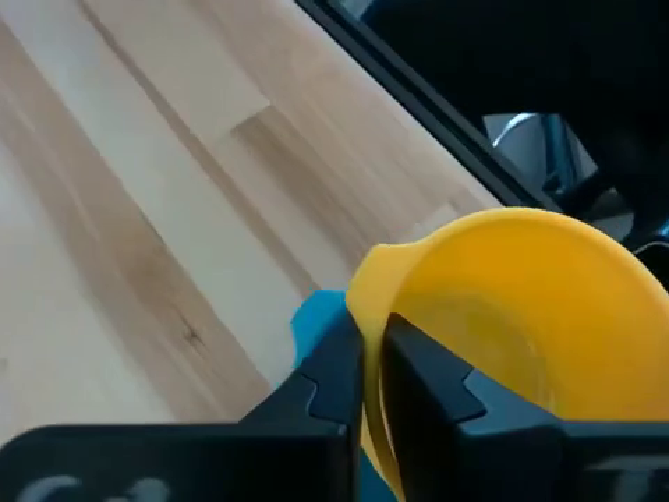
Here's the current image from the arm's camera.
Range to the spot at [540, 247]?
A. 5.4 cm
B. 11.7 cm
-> B
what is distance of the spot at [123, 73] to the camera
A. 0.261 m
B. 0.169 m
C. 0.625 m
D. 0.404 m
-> A
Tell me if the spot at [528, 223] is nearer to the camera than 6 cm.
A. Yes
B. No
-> B
